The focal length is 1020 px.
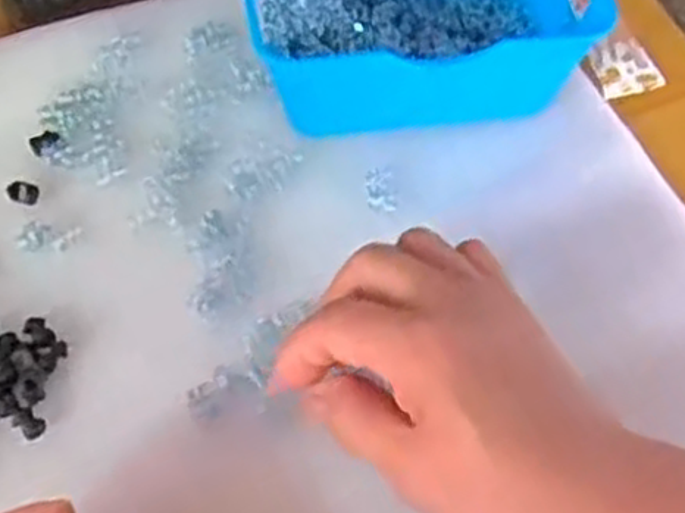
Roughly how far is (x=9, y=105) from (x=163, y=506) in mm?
195

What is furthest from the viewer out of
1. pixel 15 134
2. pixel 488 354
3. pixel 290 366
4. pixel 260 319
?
pixel 15 134

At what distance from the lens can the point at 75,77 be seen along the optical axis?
46.3cm

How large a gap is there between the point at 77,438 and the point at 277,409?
74 millimetres

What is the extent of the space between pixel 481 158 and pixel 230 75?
0.398 feet

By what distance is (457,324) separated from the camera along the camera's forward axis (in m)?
0.33

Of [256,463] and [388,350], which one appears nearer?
[388,350]

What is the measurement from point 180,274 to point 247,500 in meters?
0.10

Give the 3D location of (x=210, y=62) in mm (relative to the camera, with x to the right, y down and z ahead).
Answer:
(-61, -90, 473)

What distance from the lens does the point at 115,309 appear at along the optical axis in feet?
1.34

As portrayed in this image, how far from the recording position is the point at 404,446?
33.2 centimetres

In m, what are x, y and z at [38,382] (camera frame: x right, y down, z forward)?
(-0.114, 0.047, 0.391)

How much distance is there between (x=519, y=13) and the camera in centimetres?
48.2

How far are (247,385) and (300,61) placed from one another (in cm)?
13.1

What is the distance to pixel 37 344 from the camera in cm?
39.8

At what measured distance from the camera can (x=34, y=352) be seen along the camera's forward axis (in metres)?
0.40

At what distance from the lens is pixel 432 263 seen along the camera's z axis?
357 mm

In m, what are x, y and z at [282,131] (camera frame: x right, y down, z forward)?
(-0.027, -0.056, 0.456)

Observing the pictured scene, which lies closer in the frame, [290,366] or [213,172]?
[290,366]

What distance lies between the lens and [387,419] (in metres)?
0.34

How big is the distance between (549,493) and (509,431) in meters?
0.02

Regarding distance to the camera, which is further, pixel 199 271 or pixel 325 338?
pixel 199 271

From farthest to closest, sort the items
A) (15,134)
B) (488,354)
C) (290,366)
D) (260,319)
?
(15,134) → (260,319) → (290,366) → (488,354)
